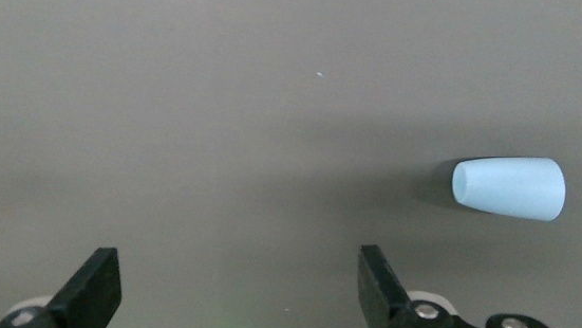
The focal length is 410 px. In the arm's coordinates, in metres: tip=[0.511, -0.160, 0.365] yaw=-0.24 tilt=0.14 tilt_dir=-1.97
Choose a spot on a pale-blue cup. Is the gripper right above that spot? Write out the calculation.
Pale-blue cup: pixel (524, 187)
Where the gripper would land: (264, 102)
Error right in the picture: about 0.307 m
Error up in the picture: about -0.096 m
Picture right, in the arm's axes = (cos(yaw), sin(yaw)) = (cos(-0.24), sin(-0.24)) = (0.971, -0.238)
Picture up, in the arm's axes = (-sin(yaw), cos(yaw)) = (0.238, 0.971)
Move = error right * picture right + error up * picture up = 0.307 * (0.971, -0.238) + (-0.096) * (0.238, 0.971) = (0.275, -0.166) m
New position = tip + move = (0.511, -0.160) + (0.275, -0.166) = (0.786, -0.326) m
Distance to move = sqrt(0.275^2 + (-0.166)^2) = 0.321 m
Lined up (within 0.02 m)? 0.321 >= 0.02, so no
